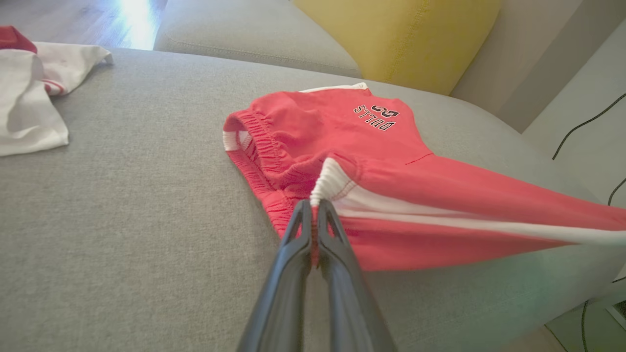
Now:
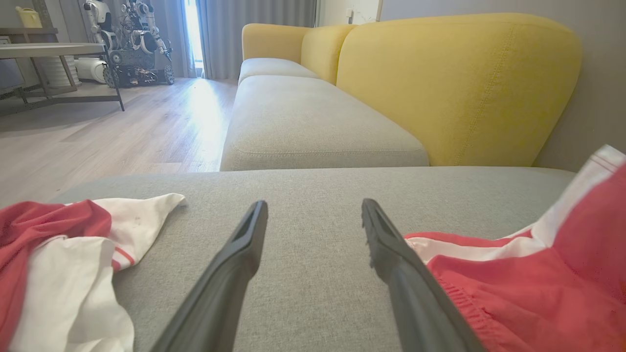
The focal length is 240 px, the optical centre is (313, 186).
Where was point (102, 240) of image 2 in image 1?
[33, 55]
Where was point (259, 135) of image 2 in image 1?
[195, 26]
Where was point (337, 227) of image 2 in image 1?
[255, 93]
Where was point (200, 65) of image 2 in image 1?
out of view
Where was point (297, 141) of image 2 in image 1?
[234, 39]
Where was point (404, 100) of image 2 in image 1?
[349, 21]
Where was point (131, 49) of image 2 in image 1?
out of view
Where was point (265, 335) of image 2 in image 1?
[182, 141]
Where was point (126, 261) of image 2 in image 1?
[56, 87]
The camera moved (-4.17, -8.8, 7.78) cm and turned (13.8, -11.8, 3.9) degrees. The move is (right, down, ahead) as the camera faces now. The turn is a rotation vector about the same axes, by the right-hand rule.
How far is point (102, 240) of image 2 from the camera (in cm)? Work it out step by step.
Match in image 1: (33, 55)
Lens distortion: too large to triangulate
Estimated depth ≈ 17.8 cm
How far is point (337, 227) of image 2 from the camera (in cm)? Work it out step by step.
Match in image 1: (255, 93)
Lens distortion: small
Corrected for the turn = (255, 93) rotated by (-13.8, 11.8, -3.9) degrees = (304, 159)
Shift in y = 159 − 227 = -68 px
Pixels from centre = 159 − 186 = -27 px
Depth = (focal length × move down − pixels from centre × move ahead) / shift = (240 × (-8.8) − (-27) × 7.78) / (-68) = (-2112 − (-210.06)) / (-68) = -1901.94 / (-68) = 28.0 cm
